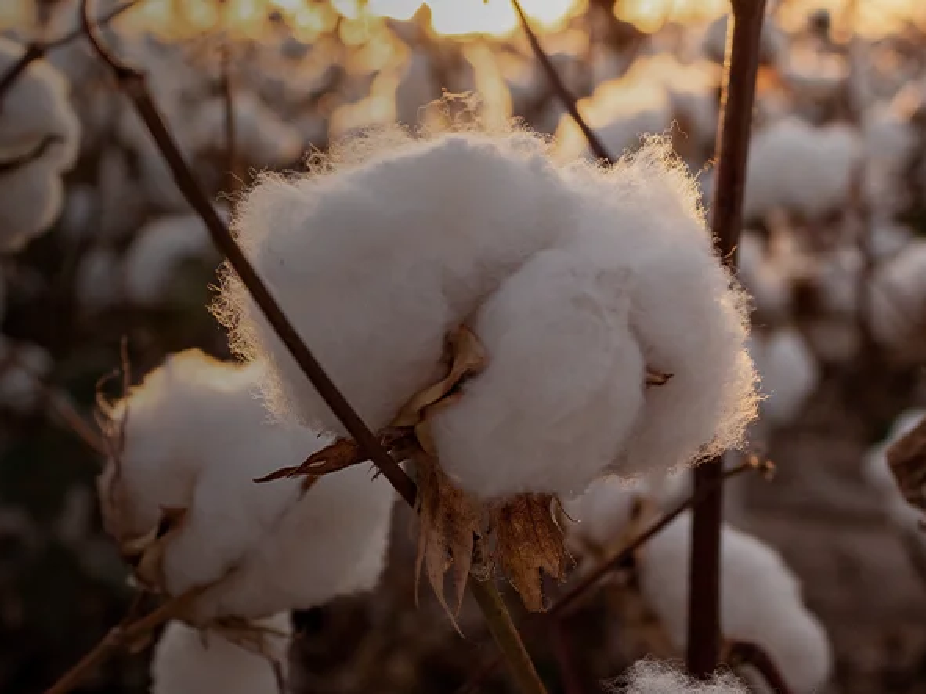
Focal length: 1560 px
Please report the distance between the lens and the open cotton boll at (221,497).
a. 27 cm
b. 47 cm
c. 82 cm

a.

